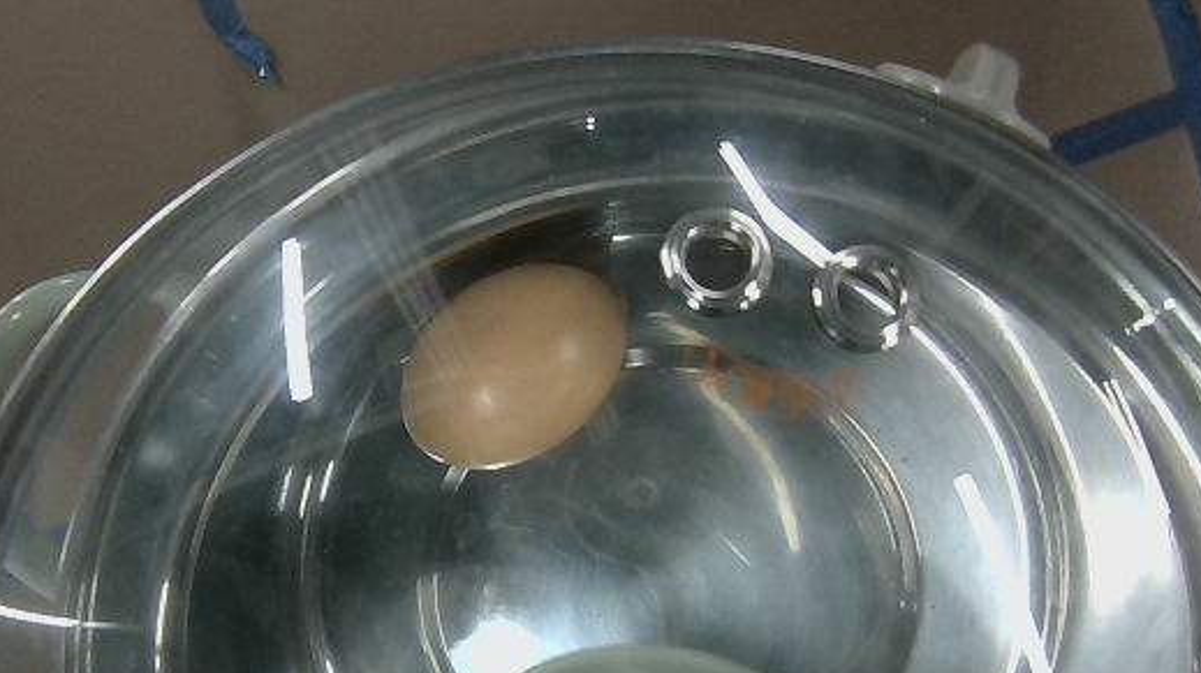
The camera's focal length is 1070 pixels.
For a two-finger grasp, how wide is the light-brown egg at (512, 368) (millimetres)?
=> 61
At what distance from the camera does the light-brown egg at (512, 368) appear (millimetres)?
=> 249
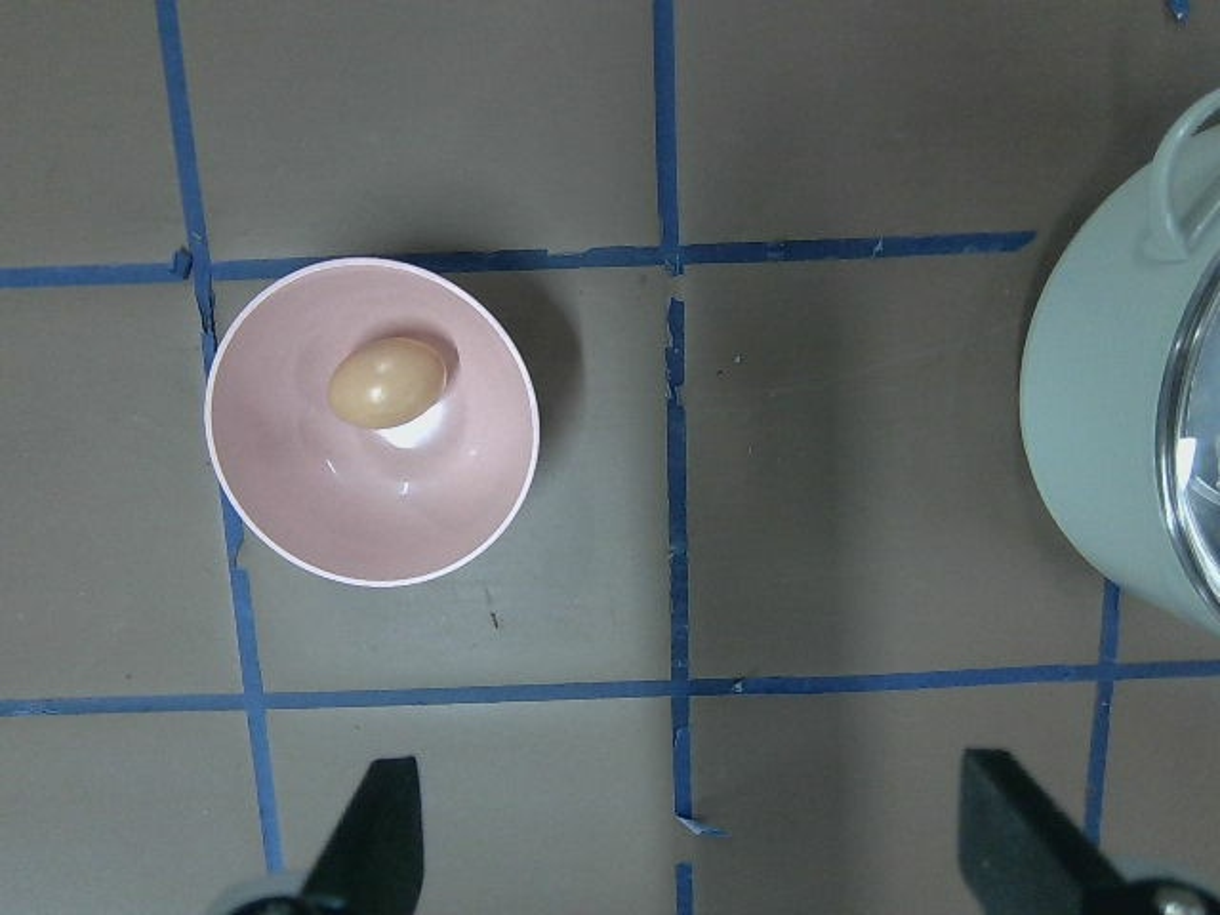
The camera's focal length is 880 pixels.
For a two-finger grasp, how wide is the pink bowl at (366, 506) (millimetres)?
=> 149
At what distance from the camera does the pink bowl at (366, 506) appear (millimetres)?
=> 451
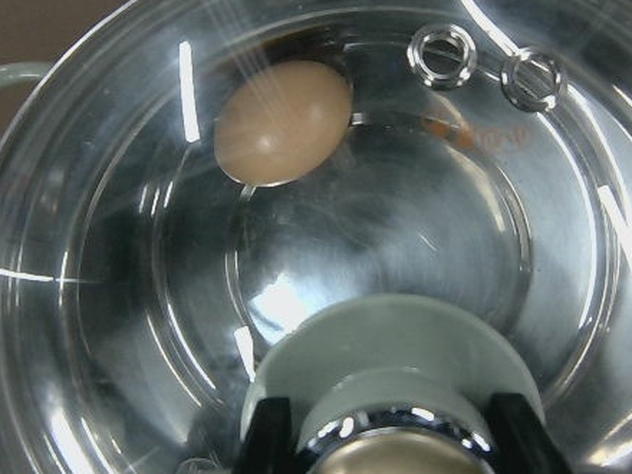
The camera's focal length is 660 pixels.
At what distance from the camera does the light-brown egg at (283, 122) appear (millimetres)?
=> 250
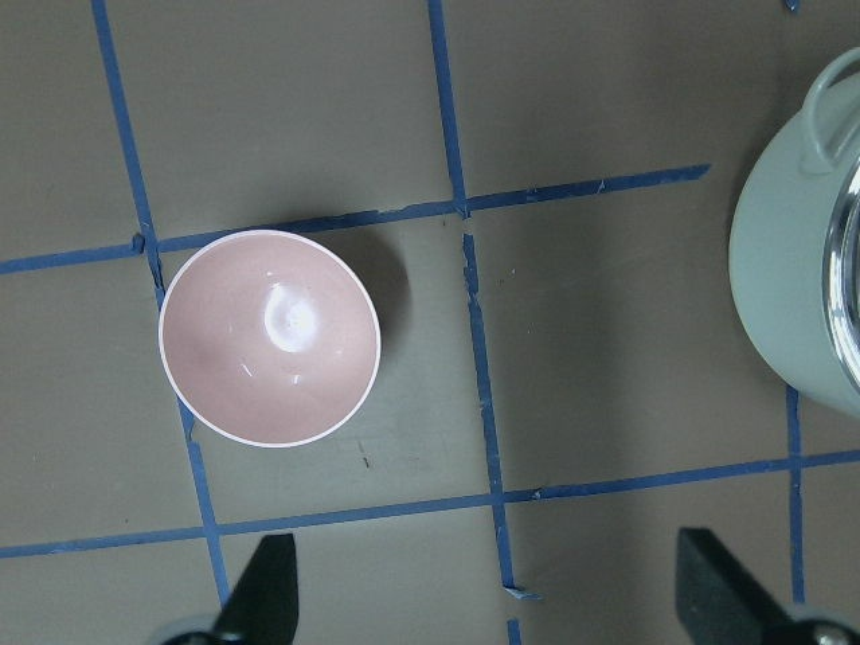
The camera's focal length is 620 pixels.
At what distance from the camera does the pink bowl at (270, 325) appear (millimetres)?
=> 475
